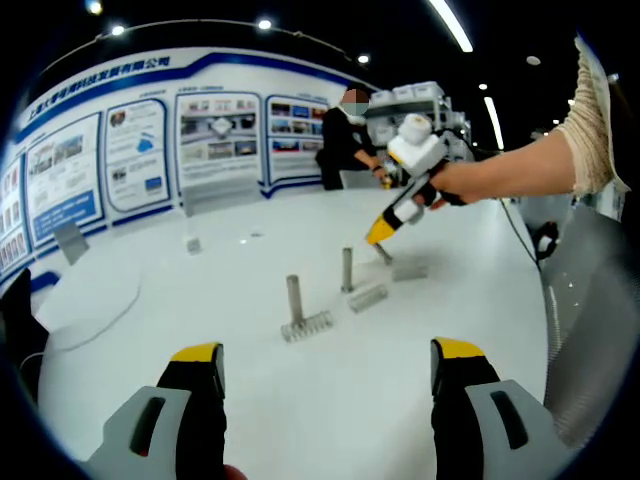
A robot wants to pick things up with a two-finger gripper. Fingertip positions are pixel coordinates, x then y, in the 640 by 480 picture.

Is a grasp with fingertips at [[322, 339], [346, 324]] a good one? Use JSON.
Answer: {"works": false, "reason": "misses"}

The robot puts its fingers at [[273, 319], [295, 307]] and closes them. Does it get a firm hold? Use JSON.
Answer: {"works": false, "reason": "finger_hits_object"}

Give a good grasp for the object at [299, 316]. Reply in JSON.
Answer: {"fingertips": [[284, 309], [306, 298]]}

